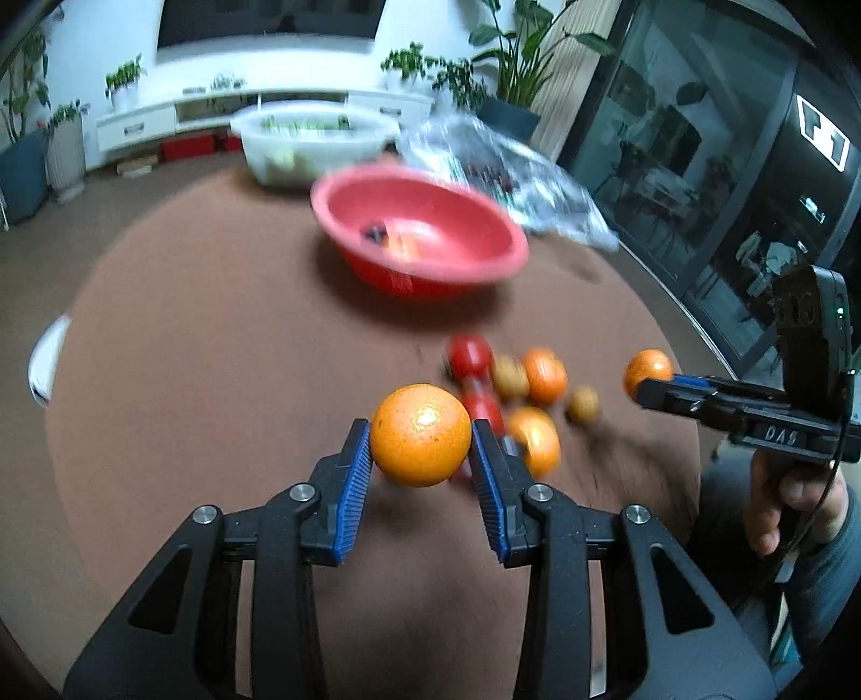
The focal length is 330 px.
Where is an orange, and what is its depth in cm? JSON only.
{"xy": [420, 426], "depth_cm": 10.2}
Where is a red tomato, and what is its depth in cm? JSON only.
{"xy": [471, 356], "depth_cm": 21.7}
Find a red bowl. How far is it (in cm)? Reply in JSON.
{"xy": [458, 242], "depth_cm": 34.5}
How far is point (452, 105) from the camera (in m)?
1.674
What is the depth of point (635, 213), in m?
2.021
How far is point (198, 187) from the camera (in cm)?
33.7
